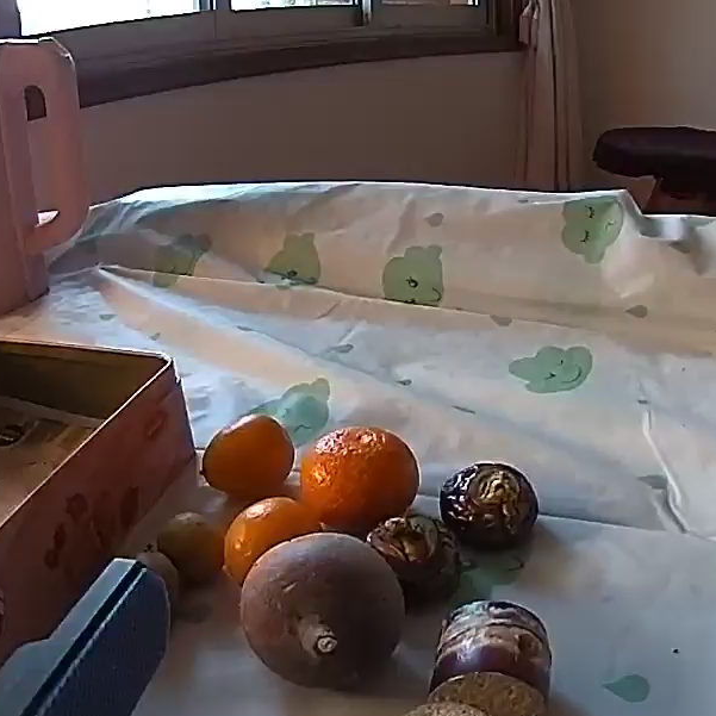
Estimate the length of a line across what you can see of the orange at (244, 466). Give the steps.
Real size ≈ 3.8 cm
Edge pixels: (228, 495), (272, 417)
Apparent size = √((272 − 228)² + (495 − 417)²) = 90 px
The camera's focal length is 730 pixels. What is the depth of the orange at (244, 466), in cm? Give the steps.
Depth = focal length × real size / apparent size = 730 × 3.8 / 90 = 30.8 cm
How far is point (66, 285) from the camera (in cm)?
53.5
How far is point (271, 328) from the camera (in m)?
0.45
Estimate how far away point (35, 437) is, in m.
0.33
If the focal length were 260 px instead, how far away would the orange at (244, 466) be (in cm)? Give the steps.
Depth = focal length × real size / apparent size = 260 × 3.8 / 90 = 11.0 cm
